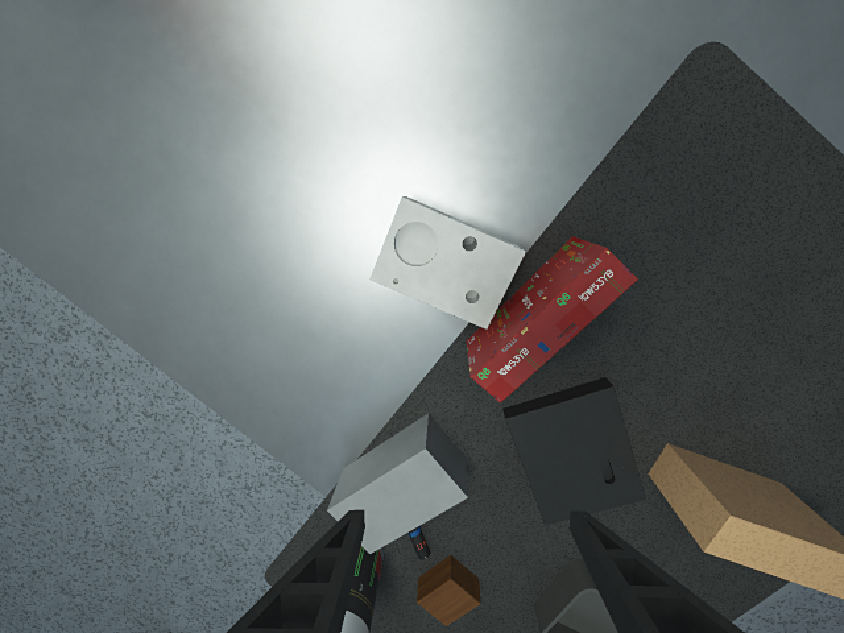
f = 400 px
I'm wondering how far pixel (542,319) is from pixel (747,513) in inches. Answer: Approx. 9in
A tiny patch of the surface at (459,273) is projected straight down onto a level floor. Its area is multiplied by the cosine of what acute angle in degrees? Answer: Approx. 0°
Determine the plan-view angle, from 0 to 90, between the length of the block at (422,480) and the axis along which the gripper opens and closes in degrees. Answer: Approx. 37°
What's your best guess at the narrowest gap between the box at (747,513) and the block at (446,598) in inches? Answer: Approx. 9in
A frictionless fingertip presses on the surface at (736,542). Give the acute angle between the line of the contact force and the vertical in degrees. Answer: Approx. 0°
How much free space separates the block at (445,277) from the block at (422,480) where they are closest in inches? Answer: Approx. 4in
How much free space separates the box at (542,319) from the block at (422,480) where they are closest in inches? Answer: Approx. 3in
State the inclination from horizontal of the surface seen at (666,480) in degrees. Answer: Approx. 90°
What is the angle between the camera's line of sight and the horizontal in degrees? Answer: Approx. 73°
